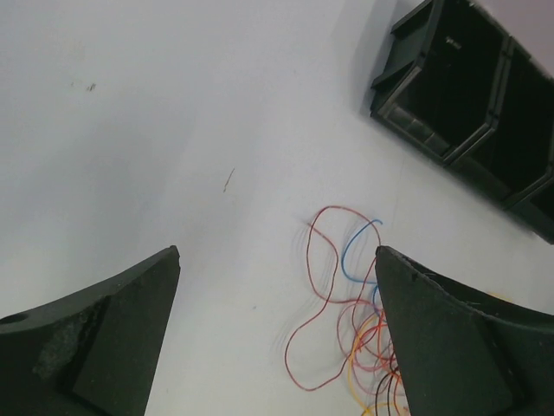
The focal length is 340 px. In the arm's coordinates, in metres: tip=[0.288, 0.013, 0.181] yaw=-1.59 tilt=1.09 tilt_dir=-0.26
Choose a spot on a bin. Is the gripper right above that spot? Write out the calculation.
Bin: at (467, 96)
Spot straight below the gripper: (199, 257)
Error right in the picture ≈ 0.316 m
Error up in the picture ≈ 0.197 m
Picture right, in the arm's axes = (cos(yaw), sin(yaw)) = (cos(-1.59), sin(-1.59)) = (-0.019, -1.000)
Picture up, in the arm's axes = (-sin(yaw), cos(yaw)) = (1.000, -0.019)
Move = error right × picture right + error up × picture up = 0.316 × (-0.019, -1.000) + 0.197 × (1.000, -0.019) = (0.191, -0.320) m
Target = tip + move = (0.288, 0.013) + (0.191, -0.320) = (0.479, -0.307) m
Length of the move = √(0.191² + (-0.320)²) = 0.373 m
Lined up (within 0.02 m)? 0.373 ≥ 0.02, so no
